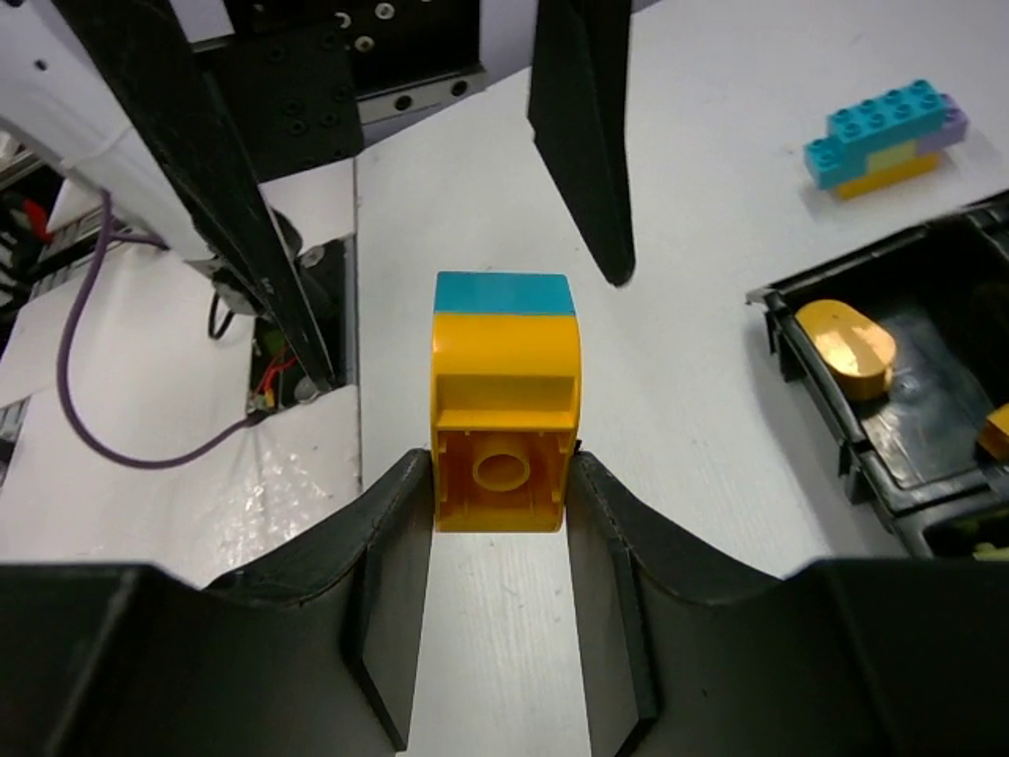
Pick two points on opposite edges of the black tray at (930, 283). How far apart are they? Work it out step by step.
Physical size ≈ 18.9 cm
Opposite edges: (877, 243), (1001, 546)
Size in the image = sqrt((1001 - 877)^2 + (546 - 243)^2) = 327 px
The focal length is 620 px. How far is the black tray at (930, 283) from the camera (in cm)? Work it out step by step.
Distance from the camera = focal length * physical size / size in the image = 620 * 18.9 / 327 = 35.8 cm
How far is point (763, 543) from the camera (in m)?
0.369
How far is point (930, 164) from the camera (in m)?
0.438
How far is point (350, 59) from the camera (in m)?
0.186
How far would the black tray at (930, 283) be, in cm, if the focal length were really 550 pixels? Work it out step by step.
Distance from the camera = focal length * physical size / size in the image = 550 * 18.9 / 327 = 31.8 cm
